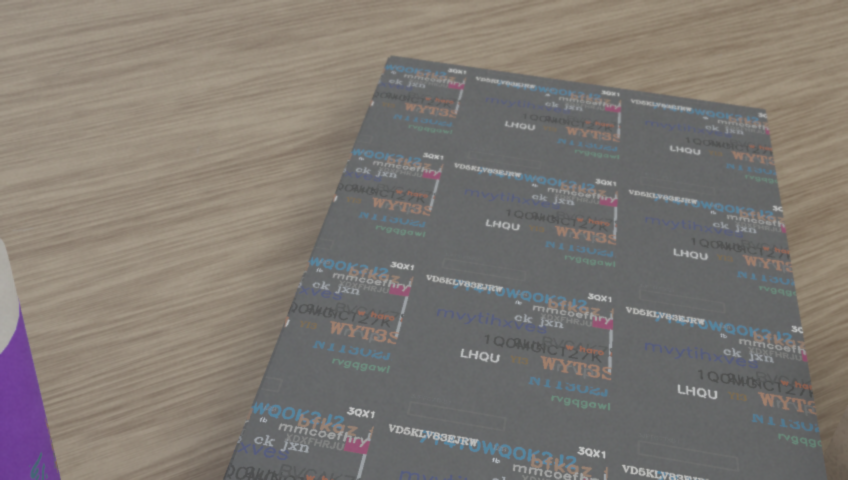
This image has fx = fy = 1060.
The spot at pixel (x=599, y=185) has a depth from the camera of 344 millimetres.
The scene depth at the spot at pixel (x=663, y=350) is 286 millimetres.
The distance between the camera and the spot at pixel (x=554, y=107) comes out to 379 millimetres.
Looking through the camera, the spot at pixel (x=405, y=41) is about 444 millimetres away.
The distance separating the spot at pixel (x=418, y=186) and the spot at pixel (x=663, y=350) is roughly 96 millimetres.
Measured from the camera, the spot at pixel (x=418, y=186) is 337 millimetres away.
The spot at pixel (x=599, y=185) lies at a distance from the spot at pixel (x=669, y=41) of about 144 millimetres.
